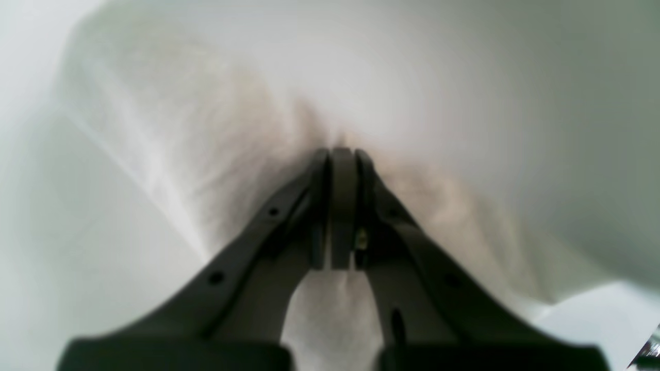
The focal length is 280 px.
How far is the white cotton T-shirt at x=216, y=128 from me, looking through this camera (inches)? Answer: Approximately 4.7 in.
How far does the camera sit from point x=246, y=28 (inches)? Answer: Approximately 4.6 in.
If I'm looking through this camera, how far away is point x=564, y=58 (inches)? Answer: Approximately 4.8 in.
